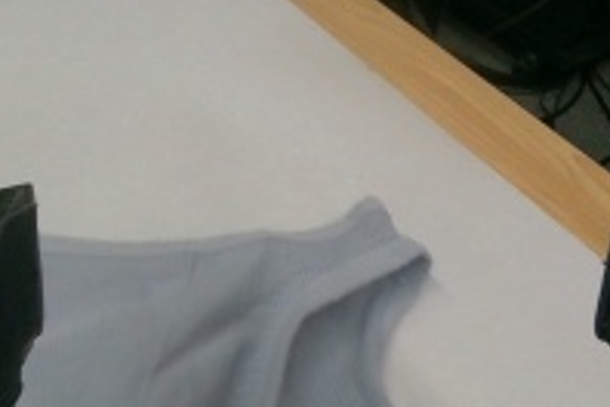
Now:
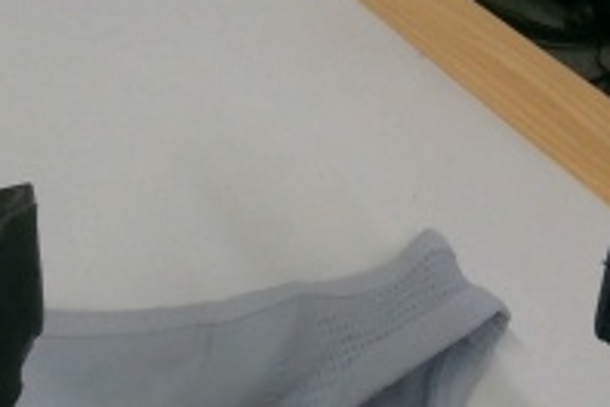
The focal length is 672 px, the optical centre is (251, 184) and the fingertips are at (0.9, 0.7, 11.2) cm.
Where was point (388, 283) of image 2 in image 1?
[336, 233]
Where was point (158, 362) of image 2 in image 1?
[155, 276]
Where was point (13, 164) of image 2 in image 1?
[27, 141]
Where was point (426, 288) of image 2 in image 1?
[366, 237]
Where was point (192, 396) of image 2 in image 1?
[181, 301]
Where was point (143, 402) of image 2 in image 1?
[143, 303]
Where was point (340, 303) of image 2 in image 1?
[297, 245]
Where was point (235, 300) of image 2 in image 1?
[213, 239]
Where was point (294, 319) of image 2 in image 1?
[261, 254]
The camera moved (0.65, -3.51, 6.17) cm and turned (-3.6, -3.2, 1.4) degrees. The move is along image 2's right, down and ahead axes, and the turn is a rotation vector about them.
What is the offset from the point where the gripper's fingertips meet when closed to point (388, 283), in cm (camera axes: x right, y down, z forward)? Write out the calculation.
Match in image 1: (336, 233)
Lens distortion: small
Without the rotation = (336, 233) rotated by (3.6, 3.2, -1.4) degrees = (375, 188)
Parallax in y = 188 - 283 = -95 px
Pixels from centre = 188 - 184 = 4 px
Depth = (focal length × move down - pixels from centre × move ahead) / parallax = (672 × (-3.51) - 4 × 6.17) / (-95) = (-2358.72 - 24.68) / (-95) = -2383.4 / (-95) = 25.1 cm
Right of the camera = (x - centre x) × depth / focal length = (388 - 251) × 25.1 / 672 = 5.1 cm
Down from the camera = (y - centre y) × depth / focal length = (283 - 184) × 25.1 / 672 = 3.7 cm
Offset = (right, down, depth) - fingertips = (5.1, 3.7, 25.1) - (0.9, 0.7, 11.2) = (4.2, 3.0, 13.9) cm
Between the fingers? no
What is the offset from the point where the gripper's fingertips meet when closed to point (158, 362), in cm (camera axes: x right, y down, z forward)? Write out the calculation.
Match in image 1: (155, 276)
Lens distortion: small
Without the rotation = (155, 276) rotated by (3.6, 3.2, -1.4) degrees = (195, 235)
Parallax in y = 235 - 362 = -127 px
Pixels from centre = 235 - 184 = 51 px
Depth = (focal length × move down - pixels from centre × move ahead) / parallax = (672 × (-3.51) - 51 × 6.17) / (-127) = (-2358.72 - 314.67) / (-127) = -2673.39 / (-127) = 21.1 cm
Right of the camera = (x - centre x) × depth / focal length = (158 - 251) × 21.1 / 672 = -2.9 cm
Down from the camera = (y - centre y) × depth / focal length = (362 - 184) × 21.1 / 672 = 5.6 cm
Offset = (right, down, depth) - fingertips = (-2.9, 5.6, 21.1) - (0.9, 0.7, 11.2) = (-3.8, 4.9, 9.9) cm
Between the fingers? no
